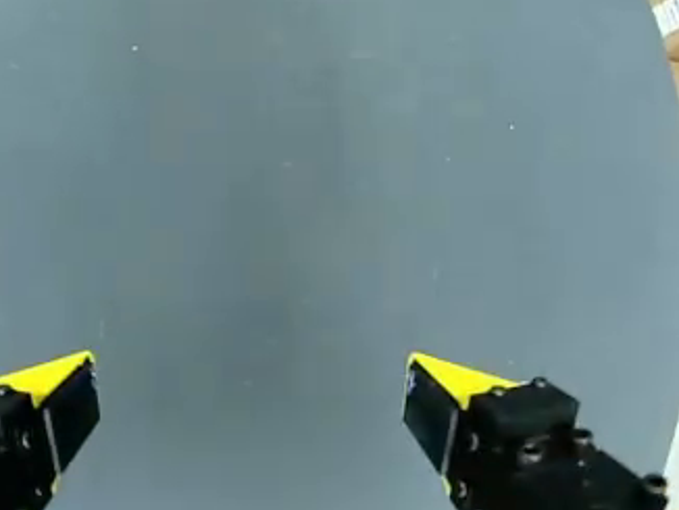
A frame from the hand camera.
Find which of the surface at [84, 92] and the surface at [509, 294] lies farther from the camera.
surface at [509, 294]
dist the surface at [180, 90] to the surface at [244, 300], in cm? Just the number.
13.2
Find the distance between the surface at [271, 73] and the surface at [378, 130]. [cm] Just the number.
7.5
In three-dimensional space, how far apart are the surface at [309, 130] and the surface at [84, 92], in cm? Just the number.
14.4
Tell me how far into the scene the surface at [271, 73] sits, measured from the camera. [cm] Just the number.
24.9
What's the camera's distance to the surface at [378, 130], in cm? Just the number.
26.6
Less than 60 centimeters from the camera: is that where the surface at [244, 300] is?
Yes
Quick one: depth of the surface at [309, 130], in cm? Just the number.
25.6
